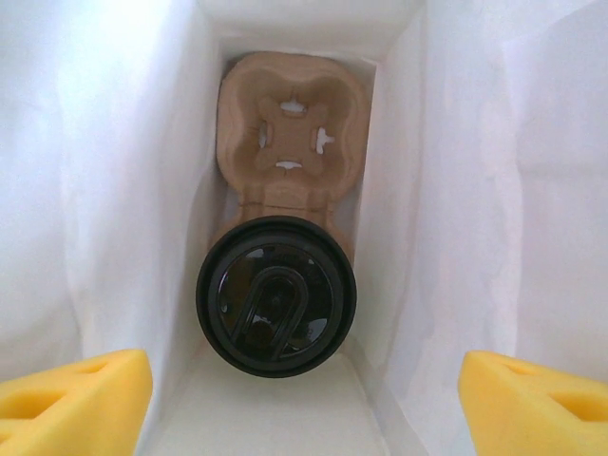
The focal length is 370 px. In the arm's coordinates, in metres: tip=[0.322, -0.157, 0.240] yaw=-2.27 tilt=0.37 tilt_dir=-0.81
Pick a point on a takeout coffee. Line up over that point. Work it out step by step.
Takeout coffee: at (276, 297)
Spot straight below the gripper: (297, 279)
Error right in the picture ~ -0.011 m
Error up in the picture ~ -0.010 m
Picture right, in the arm's axes = (cos(yaw), sin(yaw)) = (cos(-2.27), sin(-2.27)) = (-0.644, -0.765)
Picture up, in the arm's axes = (-sin(yaw), cos(yaw)) = (0.765, -0.644)
Move = error right * picture right + error up * picture up = -0.011 * (-0.644, -0.765) + (-0.010) * (0.765, -0.644) = (-0.001, 0.015) m
Goal = tip + move = (0.322, -0.157) + (-0.001, 0.015) = (0.321, -0.142) m
Length of the move = sqrt((-0.001)**2 + 0.015**2) = 0.015 m
Lined up before the move (within 0.02 m)? 0.015 < 0.02, so yes
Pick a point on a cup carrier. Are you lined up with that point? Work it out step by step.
Cup carrier: at (293, 124)
Spot straight below the gripper: (297, 279)
Error right in the picture ~ 0.000 m
Error up in the picture ~ 0.101 m
Picture right, in the arm's axes = (cos(yaw), sin(yaw)) = (cos(-2.27), sin(-2.27)) = (-0.644, -0.765)
Picture up, in the arm's axes = (-sin(yaw), cos(yaw)) = (0.765, -0.644)
Move = error right * picture right + error up * picture up = 0.000 * (-0.644, -0.765) + 0.101 * (0.765, -0.644) = (0.077, -0.065) m
Goal = tip + move = (0.322, -0.157) + (0.077, -0.065) = (0.399, -0.222) m
Length of the move = sqrt(0.077**2 + (-0.065)**2) = 0.101 m
Lined up (within 0.02 m)? 0.101 >= 0.02, so no
